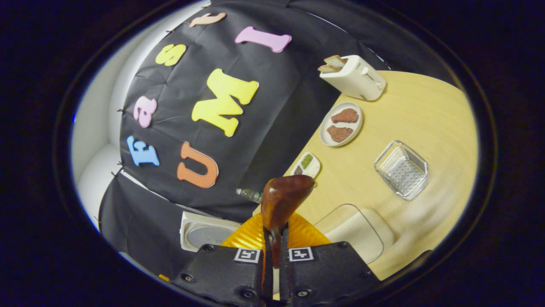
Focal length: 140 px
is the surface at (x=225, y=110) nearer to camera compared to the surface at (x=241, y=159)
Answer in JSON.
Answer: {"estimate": true}
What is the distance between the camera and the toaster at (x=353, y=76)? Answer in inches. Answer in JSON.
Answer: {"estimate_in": 11.3}
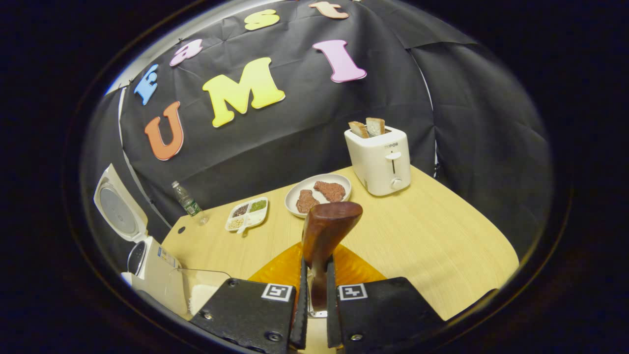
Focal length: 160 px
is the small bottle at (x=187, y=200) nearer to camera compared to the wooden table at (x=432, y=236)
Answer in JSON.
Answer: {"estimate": false}
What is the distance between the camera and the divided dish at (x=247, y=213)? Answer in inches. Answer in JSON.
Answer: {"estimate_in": 19.2}
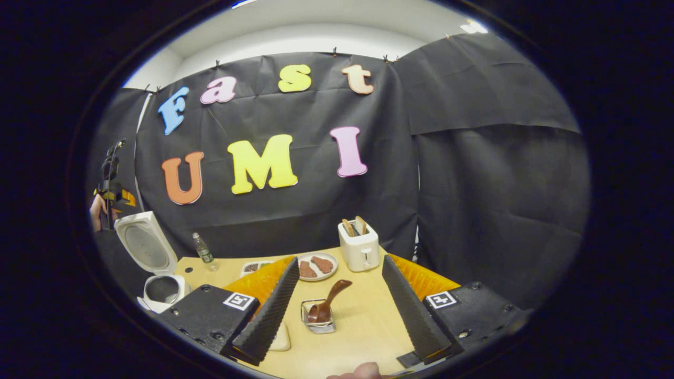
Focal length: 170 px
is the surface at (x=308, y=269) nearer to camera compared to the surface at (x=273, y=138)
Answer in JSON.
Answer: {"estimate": true}
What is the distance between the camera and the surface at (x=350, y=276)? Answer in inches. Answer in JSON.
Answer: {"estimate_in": 22.3}
